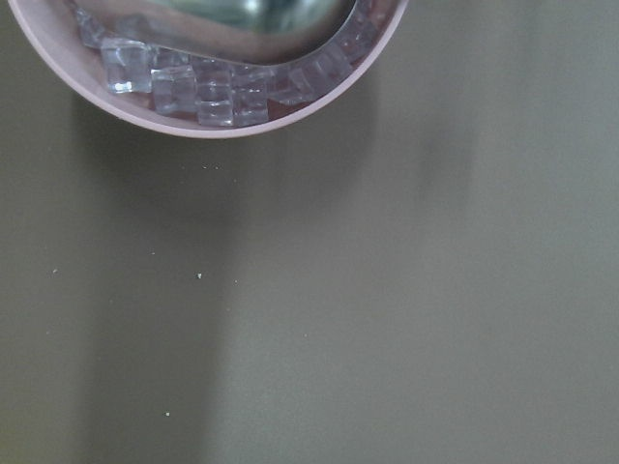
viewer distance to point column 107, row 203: 30.3 centimeters
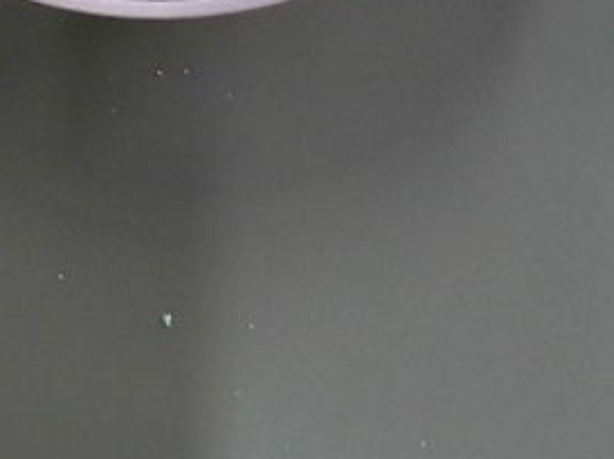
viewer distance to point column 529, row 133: 30.1 centimeters
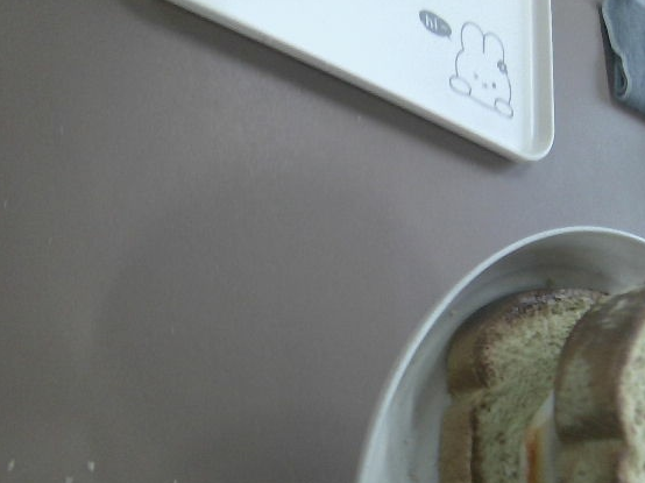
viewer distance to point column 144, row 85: 26.0 centimeters
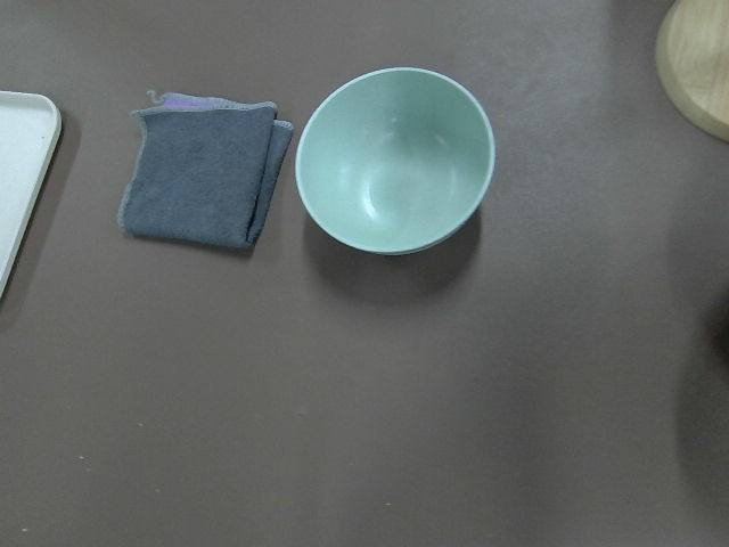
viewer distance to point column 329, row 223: 35.8 centimeters
